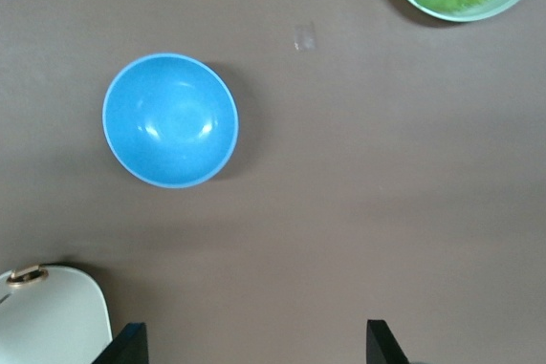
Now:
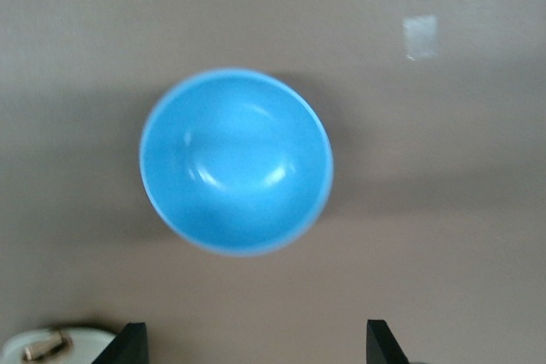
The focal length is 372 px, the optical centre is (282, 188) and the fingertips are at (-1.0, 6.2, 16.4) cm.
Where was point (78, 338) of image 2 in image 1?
[53, 270]
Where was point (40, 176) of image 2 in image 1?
[27, 137]
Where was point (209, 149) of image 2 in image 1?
[155, 113]
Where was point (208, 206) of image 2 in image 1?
[155, 154]
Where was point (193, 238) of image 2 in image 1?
[144, 177]
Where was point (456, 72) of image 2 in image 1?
[333, 61]
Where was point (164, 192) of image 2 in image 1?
[122, 144]
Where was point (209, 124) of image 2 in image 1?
[154, 94]
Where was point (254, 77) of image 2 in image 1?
[182, 59]
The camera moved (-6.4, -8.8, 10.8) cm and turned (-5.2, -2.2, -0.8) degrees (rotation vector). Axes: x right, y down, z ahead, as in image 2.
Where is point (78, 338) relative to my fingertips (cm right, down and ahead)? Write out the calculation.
In image 1: (53, 270)
Lens distortion: small
With the camera's turn undone = (53, 270) rotated by (5.2, 2.2, 0.8) degrees = (75, 231)
Disparity in y = 231 − 338 = -107 px
Pixels from centre = 231 − 188 = 43 px
Depth = (focal length × move down − pixels from centre × move ahead) / disparity = (372 × (-8.8) − 43 × 10.8) / (-107) = (-3273.6 − 464.4) / (-107) = -3738 / (-107) = 34.9 cm
Right of the camera ≈ -19.3 cm
Down from the camera ≈ 14.3 cm
Offset = (right, down, depth) − fingertips = (-19.3, 14.3, 34.9) − (-1.0, 6.2, 16.4) = (-18.3, 8.1, 18.5) cm
If I closed now, would that point be between the fingertips? no
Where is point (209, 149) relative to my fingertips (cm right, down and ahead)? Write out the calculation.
In image 1: (155, 113)
Lens distortion: small
With the camera's turn undone = (155, 113) rotated by (5.2, 2.2, 0.8) degrees = (169, 77)
Disparity in y = 77 − 149 = -72 px
Pixels from centre = 77 − 188 = -111 px
Depth = (focal length × move down − pixels from centre × move ahead) / disparity = (372 × (-8.8) − (-111) × 10.8) / (-72) = (-3273.6 − (-1198.8)) / (-72) = -2074.8 / (-72) = 28.8 cm
Right of the camera = (x − centre x) × depth / focal length = (209 − 282) × 28.8 / 372 = -5.7 cm
Down from the camera = (y − centre y) × depth / focal length = (149 − 188) × 28.8 / 372 = -3.0 cm
Offset = (right, down, depth) − fingertips = (-5.7, -3.0, 28.8) − (-1.0, 6.2, 16.4) = (-4.7, -9.2, 12.4) cm
If I closed now, would that point be between the fingertips? no
